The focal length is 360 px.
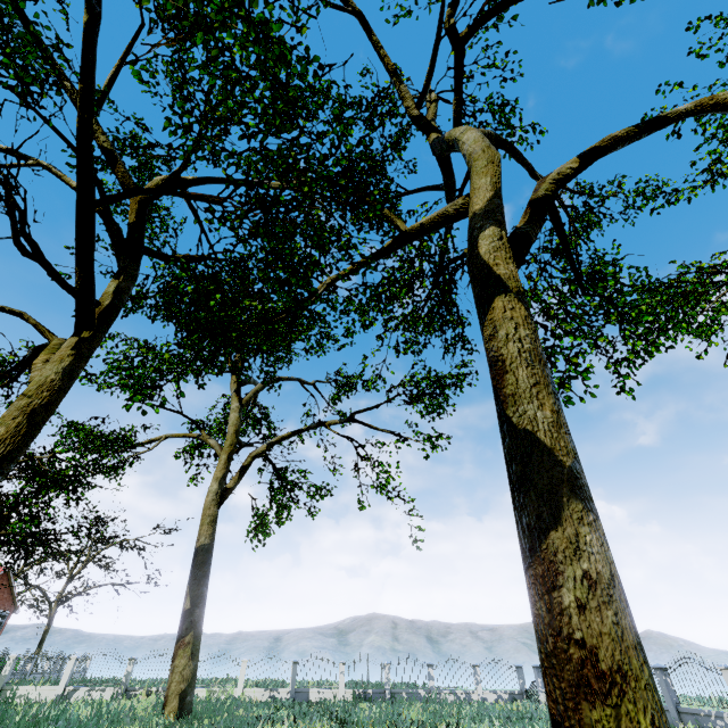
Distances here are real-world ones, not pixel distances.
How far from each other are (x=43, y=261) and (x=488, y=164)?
1021 cm

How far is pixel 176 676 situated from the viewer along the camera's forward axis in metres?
15.6

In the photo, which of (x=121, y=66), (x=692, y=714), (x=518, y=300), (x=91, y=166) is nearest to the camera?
(x=518, y=300)

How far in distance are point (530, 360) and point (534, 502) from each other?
175 centimetres

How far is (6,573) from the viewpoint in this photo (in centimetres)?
3784

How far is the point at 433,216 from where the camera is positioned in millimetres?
9109

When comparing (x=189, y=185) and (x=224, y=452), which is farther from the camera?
(x=224, y=452)

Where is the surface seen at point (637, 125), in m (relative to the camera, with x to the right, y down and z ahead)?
(5.73, -4.99, 7.62)

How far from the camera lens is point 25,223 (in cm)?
772

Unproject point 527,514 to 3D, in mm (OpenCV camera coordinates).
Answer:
(1699, 1569, 3789)

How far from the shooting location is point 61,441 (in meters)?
23.1

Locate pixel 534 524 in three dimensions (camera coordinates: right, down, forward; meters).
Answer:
(1.73, 1.63, 3.69)

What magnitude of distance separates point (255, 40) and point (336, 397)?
33.0 meters

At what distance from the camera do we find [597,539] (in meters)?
3.53

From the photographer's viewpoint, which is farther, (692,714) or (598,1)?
(692,714)

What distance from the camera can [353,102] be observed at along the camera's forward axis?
49.4ft

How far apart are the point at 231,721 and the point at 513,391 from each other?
18.4m

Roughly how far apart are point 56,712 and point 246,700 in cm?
1086

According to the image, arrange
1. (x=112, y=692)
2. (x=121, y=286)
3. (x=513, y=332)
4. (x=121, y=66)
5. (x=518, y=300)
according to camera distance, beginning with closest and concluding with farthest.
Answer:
(x=513, y=332) < (x=518, y=300) < (x=121, y=286) < (x=121, y=66) < (x=112, y=692)

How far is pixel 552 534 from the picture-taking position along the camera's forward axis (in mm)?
3512

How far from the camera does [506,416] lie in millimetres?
4418

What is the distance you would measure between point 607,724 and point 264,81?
11735 mm

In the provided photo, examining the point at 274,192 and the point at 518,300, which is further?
the point at 274,192
